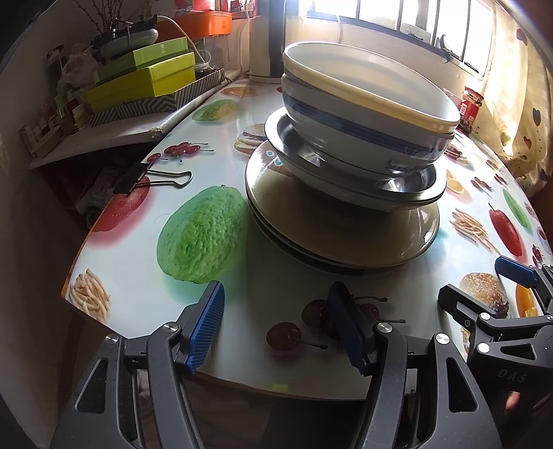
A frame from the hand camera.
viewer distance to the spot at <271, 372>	9.7 cm.
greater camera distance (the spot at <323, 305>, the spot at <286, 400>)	The spot at <323, 305>.
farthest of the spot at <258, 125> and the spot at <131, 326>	The spot at <258, 125>.
